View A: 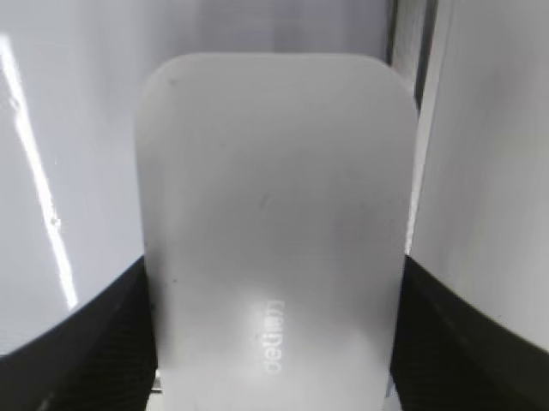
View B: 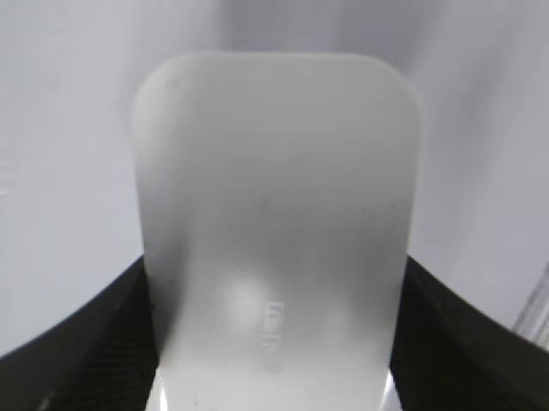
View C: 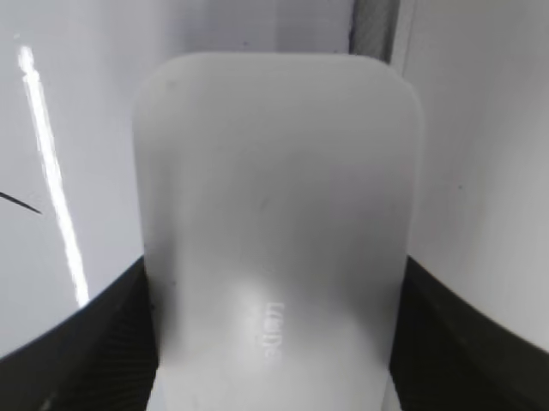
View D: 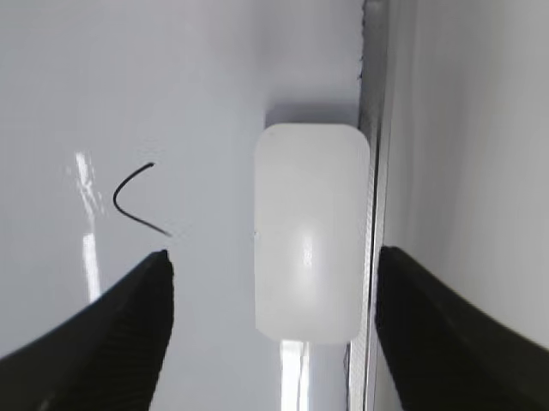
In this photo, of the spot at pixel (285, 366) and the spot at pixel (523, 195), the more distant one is the spot at pixel (285, 366).
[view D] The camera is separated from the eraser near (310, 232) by 10 in.
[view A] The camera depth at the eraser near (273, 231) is 4 in.
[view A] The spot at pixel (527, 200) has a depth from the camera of 7 in.
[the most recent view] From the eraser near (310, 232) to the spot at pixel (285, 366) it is 4 in.
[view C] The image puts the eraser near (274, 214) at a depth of 4 in.
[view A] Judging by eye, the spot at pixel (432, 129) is 7 in from the camera.
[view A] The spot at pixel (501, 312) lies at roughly 8 in from the camera.
